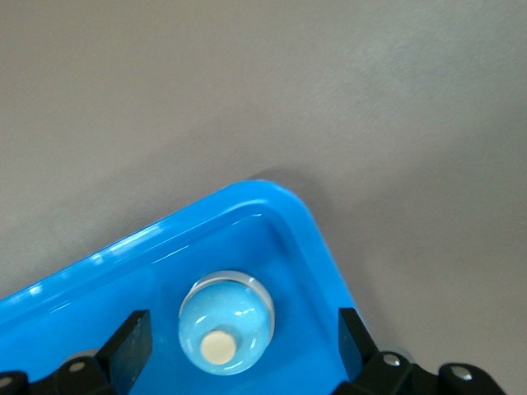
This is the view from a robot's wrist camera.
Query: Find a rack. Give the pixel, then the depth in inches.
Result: Rack not found.
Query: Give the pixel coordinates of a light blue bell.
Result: (226,323)
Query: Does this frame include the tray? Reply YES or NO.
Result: YES.
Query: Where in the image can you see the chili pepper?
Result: Chili pepper not found.
